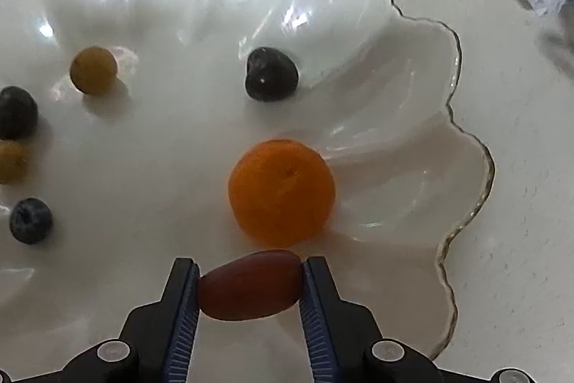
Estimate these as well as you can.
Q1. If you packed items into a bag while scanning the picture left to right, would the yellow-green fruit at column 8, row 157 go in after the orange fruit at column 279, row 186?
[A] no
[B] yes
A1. [A] no

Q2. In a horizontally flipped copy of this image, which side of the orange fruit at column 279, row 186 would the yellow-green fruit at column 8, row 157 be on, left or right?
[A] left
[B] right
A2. [B] right

